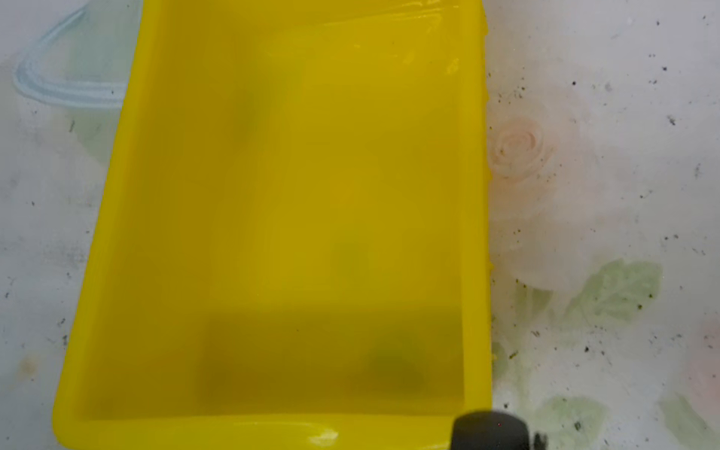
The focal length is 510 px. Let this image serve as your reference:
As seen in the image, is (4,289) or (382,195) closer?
(382,195)

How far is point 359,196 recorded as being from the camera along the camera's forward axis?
30.0 cm

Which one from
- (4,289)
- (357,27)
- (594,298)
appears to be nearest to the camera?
(594,298)

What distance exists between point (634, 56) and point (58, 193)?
37.5 cm

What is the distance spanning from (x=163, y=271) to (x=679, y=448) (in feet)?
0.862

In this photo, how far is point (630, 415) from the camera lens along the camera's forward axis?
0.726 feet

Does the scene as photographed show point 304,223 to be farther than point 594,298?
Yes

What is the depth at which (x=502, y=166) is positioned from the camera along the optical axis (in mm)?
275

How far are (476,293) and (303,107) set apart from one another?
18.4cm

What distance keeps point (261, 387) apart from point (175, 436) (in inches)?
2.91

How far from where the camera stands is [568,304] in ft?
0.798

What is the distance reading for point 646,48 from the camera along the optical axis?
0.258m

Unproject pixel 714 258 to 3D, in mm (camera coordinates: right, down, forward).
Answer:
(177, 17, 220)

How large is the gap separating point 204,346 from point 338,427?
0.441 feet

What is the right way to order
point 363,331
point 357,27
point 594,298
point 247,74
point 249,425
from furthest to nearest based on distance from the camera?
1. point 247,74
2. point 357,27
3. point 363,331
4. point 594,298
5. point 249,425

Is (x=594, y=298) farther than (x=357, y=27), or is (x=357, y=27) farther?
(x=357, y=27)

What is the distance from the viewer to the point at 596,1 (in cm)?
27.7

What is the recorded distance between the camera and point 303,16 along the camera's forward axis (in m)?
0.332

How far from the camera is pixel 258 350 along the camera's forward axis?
301 millimetres

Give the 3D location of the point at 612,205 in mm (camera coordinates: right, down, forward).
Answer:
(134, -9, 246)

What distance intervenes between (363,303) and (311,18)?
0.563 ft

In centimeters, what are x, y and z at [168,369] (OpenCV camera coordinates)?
(-8.9, 6.6, 28.8)

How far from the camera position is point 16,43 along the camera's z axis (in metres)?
0.446
